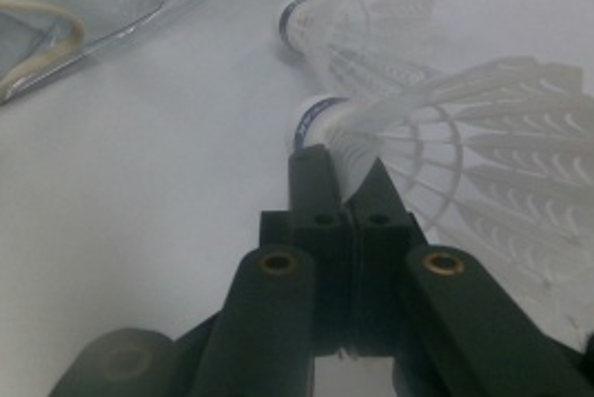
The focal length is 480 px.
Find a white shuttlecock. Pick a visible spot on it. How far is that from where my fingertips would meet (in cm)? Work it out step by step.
Where the fingertips would meet: at (325, 182), depth ≈ 11.2 cm
White shuttlecock: at (357, 32), depth ≈ 23.4 cm
Ahead = object depth - fingertip depth = 23.4 - 11.2 = 12.2 cm
Right of the fingertips ≈ 2.5 cm
Down from the fingertips ≈ -6.6 cm
Straight-line distance = sqrt(ahead^2 + right^2 + down^2) = sqrt(12.2^2 + 2.5^2 + (-6.6)^2) = 14.1 cm
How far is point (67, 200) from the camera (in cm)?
22.0
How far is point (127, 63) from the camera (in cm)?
27.7
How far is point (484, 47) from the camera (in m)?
0.233
